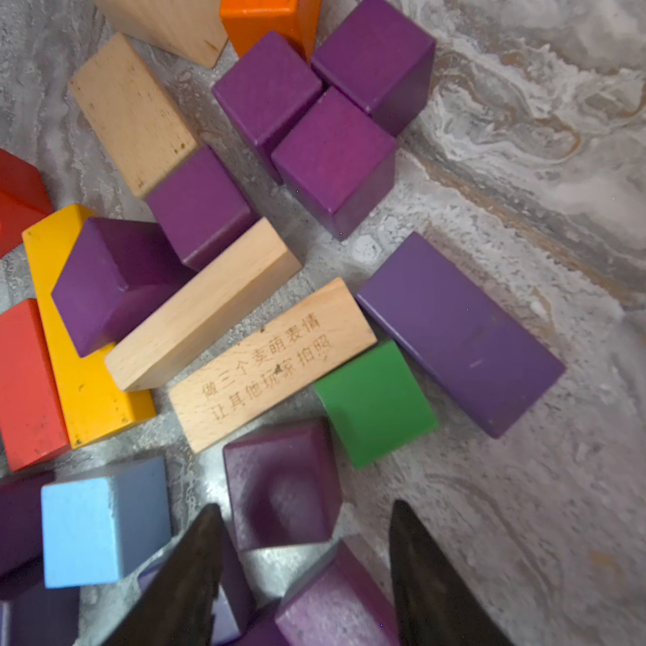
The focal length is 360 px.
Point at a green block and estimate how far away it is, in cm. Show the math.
Location: (376, 402)
Edge pixels: (333, 425), (416, 382)
Span in pixels = √((416 - 333)² + (425 - 382)²) = 93 px
Physical span ≈ 3.0 cm
Distance = focal length × physical span / span in pixels = 360 × 3.0 / 93 = 11.6 cm
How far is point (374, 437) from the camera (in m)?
0.117
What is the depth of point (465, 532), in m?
0.121
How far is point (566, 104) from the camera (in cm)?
12.9
